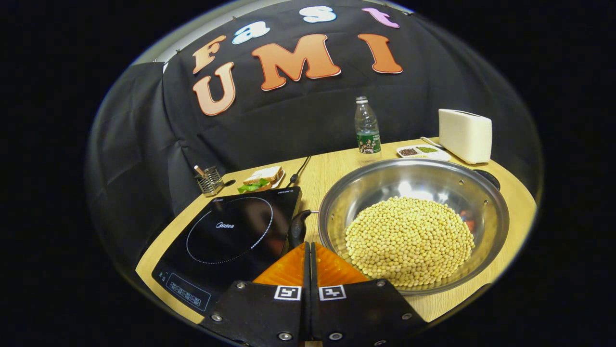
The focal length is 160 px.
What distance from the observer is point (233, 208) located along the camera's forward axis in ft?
0.953

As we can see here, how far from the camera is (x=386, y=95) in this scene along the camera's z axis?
1.674ft

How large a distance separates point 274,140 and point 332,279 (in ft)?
2.152

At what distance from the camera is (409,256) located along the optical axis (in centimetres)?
14.3

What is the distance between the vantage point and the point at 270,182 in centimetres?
41.6

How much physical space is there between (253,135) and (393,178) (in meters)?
0.607

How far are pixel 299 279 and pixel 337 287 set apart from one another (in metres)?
0.030

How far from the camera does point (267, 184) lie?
1.345ft

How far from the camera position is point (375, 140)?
1.130 ft

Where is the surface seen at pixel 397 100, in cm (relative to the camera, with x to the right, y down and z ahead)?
(38.4, -37.9, 51.2)

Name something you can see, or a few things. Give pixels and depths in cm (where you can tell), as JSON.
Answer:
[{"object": "black cord", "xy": [296, 176]}, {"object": "induction cooktop", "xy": [226, 241], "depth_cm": 20.3}, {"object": "wooden table", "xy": [515, 202]}, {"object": "water bottle", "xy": [367, 126]}, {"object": "white toaster", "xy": [464, 136]}, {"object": "pot", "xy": [413, 224], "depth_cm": 19.0}]

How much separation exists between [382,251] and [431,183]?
0.181 m

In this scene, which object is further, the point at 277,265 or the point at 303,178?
the point at 303,178

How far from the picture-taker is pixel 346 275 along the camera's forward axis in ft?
0.272

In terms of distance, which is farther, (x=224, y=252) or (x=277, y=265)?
(x=224, y=252)

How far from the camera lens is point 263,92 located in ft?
1.783

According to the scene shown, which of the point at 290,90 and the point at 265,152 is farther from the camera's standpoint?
the point at 265,152

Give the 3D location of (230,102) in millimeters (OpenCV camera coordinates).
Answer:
(-361, -387, 566)
